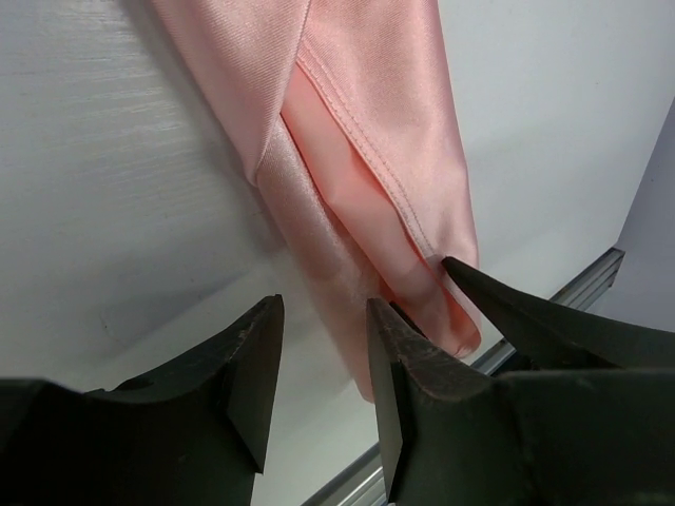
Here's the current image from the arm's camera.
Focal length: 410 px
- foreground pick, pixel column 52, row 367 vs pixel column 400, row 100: Pixel column 52, row 367.
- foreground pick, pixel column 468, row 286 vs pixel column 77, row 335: Pixel column 77, row 335.
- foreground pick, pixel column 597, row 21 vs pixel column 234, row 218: Pixel column 234, row 218.
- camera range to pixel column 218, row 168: 14 cm.
